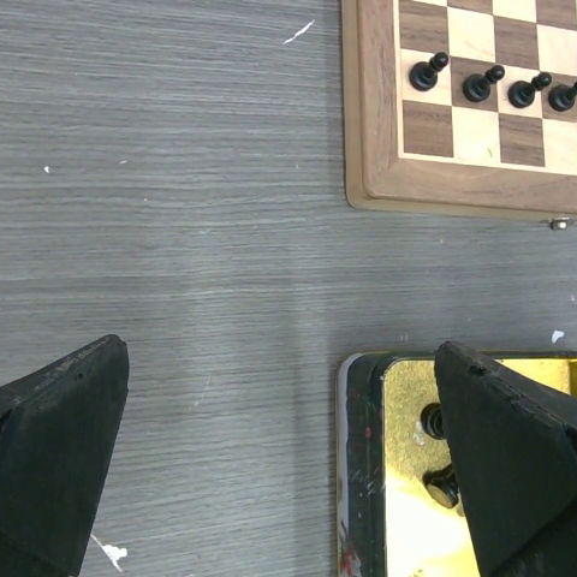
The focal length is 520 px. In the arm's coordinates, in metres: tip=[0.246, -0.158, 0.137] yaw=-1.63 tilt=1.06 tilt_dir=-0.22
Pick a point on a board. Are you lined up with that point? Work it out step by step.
Board: pixel (452, 155)
Spot straight below the gripper: (215, 363)
Offset right in the picture ≈ 0.123 m
Offset up in the picture ≈ 0.113 m
Picture right, in the arm's axes = (cos(yaw), sin(yaw)) = (cos(-1.63), sin(-1.63)) = (-0.059, -0.998)
Picture up, in the arm's axes = (-sin(yaw), cos(yaw)) = (0.998, -0.059)
Move = offset right × picture right + offset up × picture up = 0.123 × (-0.059, -0.998) + 0.113 × (0.998, -0.059) = (0.106, -0.129) m
New position = tip + move = (0.246, -0.158) + (0.106, -0.129) = (0.352, -0.287) m
Distance to move = √(0.106² + (-0.129)²) = 0.167 m
Lined up (within 0.02 m)? 0.167 ≥ 0.02, so no
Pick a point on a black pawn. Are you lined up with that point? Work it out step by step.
Black pawn: pixel (477, 84)
Spot straight below the gripper: (215, 363)
Offset right in the picture ≈ 0.133 m
Offset up in the picture ≈ 0.152 m
Picture right, in the arm's axes = (cos(yaw), sin(yaw)) = (cos(-1.63), sin(-1.63)) = (-0.059, -0.998)
Picture up, in the arm's axes = (-sin(yaw), cos(yaw)) = (0.998, -0.059)
Move = offset right × picture right + offset up × picture up = 0.133 × (-0.059, -0.998) + 0.152 × (0.998, -0.059) = (0.144, -0.142) m
New position = tip + move = (0.246, -0.158) + (0.144, -0.142) = (0.390, -0.300) m
Distance to move = √(0.144² + (-0.142)²) = 0.202 m
Lined up (within 0.02 m)? 0.202 ≥ 0.02, so no
